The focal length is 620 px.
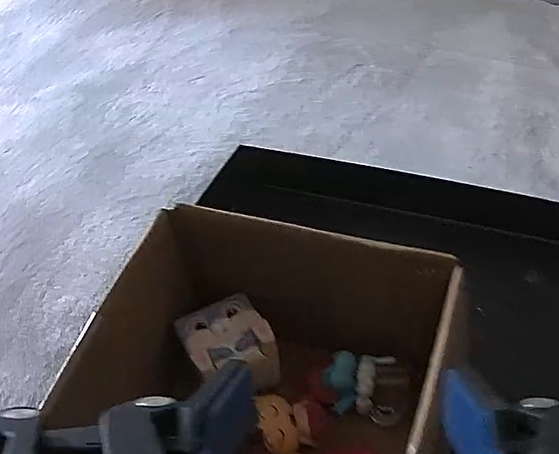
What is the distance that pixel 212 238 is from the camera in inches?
11.63

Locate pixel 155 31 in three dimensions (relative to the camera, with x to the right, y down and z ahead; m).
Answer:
(-0.143, -0.219, 0.669)

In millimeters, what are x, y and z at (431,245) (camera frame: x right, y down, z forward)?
(94, 11, 376)

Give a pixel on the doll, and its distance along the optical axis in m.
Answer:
(284, 423), 0.272 m

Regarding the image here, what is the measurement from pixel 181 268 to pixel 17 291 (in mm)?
156

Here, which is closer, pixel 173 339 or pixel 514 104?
pixel 173 339

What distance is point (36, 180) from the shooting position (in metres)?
0.486

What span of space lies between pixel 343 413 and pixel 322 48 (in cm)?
40.4

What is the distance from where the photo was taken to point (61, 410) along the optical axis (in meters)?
0.241

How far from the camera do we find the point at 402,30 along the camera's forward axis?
2.000 ft

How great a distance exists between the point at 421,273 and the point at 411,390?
0.230 feet

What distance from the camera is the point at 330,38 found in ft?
1.999

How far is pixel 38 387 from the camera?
0.341 meters

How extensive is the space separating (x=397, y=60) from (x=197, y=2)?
11.06 inches

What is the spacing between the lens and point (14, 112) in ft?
1.908

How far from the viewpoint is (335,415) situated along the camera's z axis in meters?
0.294

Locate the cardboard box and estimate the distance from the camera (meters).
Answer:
(305,261), 0.281 meters

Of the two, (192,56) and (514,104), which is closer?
(514,104)

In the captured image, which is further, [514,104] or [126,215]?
[514,104]
